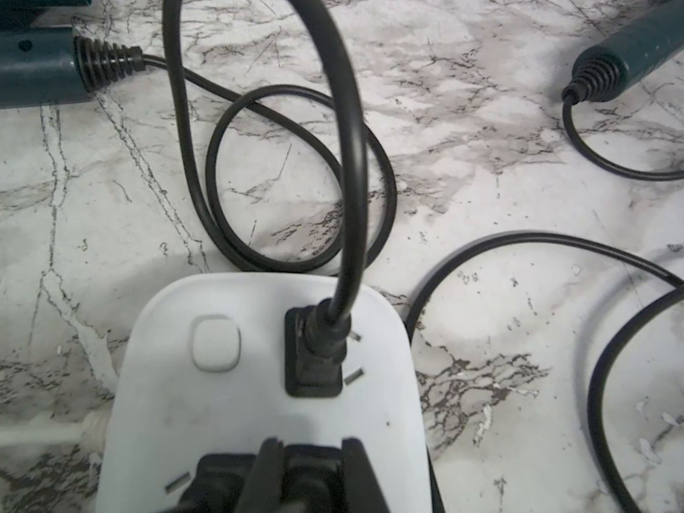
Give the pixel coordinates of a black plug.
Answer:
[302, 477]

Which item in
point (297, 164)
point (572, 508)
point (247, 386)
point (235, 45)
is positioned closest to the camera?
point (247, 386)

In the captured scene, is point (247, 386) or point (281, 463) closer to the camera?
point (281, 463)

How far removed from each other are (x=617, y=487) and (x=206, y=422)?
0.15 meters

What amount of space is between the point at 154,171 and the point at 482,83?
0.645 feet

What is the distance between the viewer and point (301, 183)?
19.3 centimetres

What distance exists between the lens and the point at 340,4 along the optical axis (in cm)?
25.6

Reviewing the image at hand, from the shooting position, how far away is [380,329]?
0.13 metres

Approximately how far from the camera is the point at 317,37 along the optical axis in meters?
0.07

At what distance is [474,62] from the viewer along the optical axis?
25.8cm

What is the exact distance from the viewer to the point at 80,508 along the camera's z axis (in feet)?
0.41

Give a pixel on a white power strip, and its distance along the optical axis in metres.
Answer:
(212, 411), 0.099 metres

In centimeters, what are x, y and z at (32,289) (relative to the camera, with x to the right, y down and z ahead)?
(-12.2, 1.2, 14.8)

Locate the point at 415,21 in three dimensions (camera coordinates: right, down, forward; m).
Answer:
(0.048, -0.146, 0.264)

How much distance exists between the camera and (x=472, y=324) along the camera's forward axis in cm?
18.3

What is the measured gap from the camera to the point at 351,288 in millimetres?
83

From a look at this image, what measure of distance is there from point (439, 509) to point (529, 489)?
37 mm

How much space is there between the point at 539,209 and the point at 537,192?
0.01 m

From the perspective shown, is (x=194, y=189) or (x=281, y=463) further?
(x=194, y=189)
